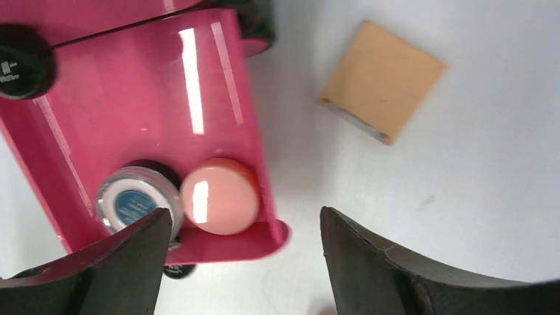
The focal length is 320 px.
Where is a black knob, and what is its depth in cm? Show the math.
Location: (13, 60)
Edges: (13, 24), (13, 98)
Span in the image = 98 − 24 = 74 px
Physical span ≈ 2.9 cm
Distance = focal length × physical span / span in the image = 320 × 2.9 / 74 = 12.5 cm
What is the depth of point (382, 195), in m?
0.253
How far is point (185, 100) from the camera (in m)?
0.207
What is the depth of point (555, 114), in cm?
21.8
